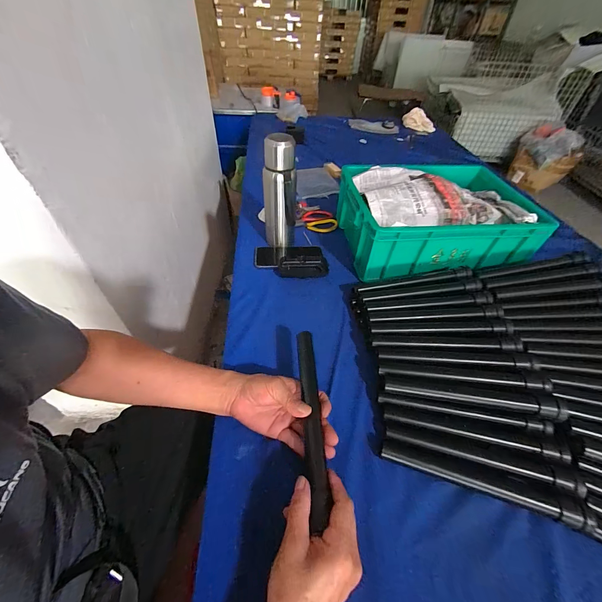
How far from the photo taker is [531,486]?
349 mm

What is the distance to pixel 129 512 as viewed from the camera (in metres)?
0.390

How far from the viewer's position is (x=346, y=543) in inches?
9.95

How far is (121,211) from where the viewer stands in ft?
2.172

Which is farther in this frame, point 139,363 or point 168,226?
point 168,226

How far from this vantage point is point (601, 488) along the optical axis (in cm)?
35.1

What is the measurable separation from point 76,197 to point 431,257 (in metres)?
0.726

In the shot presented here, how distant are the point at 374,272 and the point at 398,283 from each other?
6.6cm

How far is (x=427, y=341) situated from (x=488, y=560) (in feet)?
0.901

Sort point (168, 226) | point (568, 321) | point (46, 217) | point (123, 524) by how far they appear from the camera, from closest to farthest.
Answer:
1. point (123, 524)
2. point (46, 217)
3. point (568, 321)
4. point (168, 226)

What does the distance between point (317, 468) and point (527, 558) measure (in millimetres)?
257

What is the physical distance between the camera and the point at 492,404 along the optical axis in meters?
0.399

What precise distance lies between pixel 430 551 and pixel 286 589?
0.601ft

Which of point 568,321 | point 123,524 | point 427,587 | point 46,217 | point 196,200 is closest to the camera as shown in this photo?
point 427,587

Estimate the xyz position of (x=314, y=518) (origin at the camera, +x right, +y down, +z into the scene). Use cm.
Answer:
(1.4, 22.6, 28.7)

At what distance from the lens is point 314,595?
0.235 m

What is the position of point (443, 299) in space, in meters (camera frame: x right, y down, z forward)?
(0.275, -0.003, 0.532)

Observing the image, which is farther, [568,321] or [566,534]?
[568,321]

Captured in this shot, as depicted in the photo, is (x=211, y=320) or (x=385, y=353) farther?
(x=211, y=320)

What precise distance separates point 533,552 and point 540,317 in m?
0.374

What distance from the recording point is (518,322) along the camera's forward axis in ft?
1.668

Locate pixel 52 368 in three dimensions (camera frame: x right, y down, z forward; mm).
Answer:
(-246, 67, 274)

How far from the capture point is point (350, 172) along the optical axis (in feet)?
2.257
